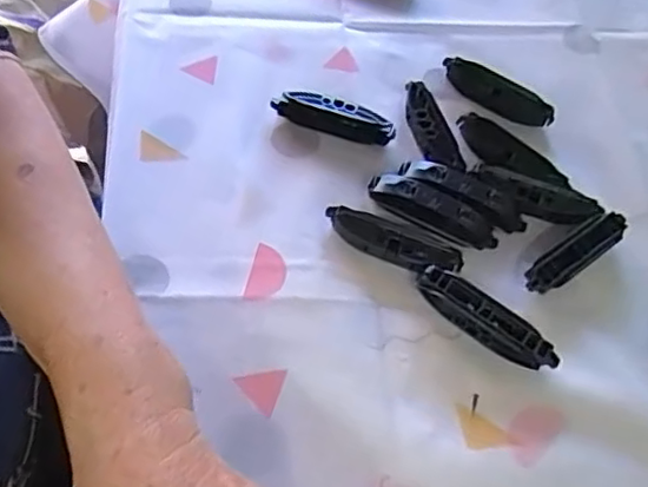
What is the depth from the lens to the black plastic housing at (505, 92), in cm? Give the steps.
Edge pixels: (442, 63), (553, 121)
Actual size parallel to the image plane ≈ 8.8 cm
Size in the image = √((553 − 442)² + (121 − 63)²) = 125 px
Focal length ≈ 690 px
Distance = focal length × actual size ÷ size in the image = 690 × 8.8 ÷ 125 = 48.6 cm
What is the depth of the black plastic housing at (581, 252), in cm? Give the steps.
Edge pixels: (528, 289), (622, 215)
Actual size parallel to the image plane ≈ 7.1 cm
Size in the image = √((622 − 528)² + (289 − 215)²) = 120 px
Distance = focal length × actual size ÷ size in the image = 690 × 7.1 ÷ 120 = 40.8 cm
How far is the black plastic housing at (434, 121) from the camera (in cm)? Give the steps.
Edge pixels: (414, 81), (462, 171)
Actual size parallel to the image plane ≈ 6.8 cm
Size in the image = √((462 − 414)² + (171 − 81)²) = 102 px
Distance = focal length × actual size ÷ size in the image = 690 × 6.8 ÷ 102 = 46.0 cm
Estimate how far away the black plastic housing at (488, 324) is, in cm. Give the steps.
Edge pixels: (418, 273), (555, 368)
Actual size parallel to the image plane ≈ 9.2 cm
Size in the image = √((555 − 418)² + (368 − 273)²) = 167 px
Distance = focal length × actual size ÷ size in the image = 690 × 9.2 ÷ 167 = 38.0 cm
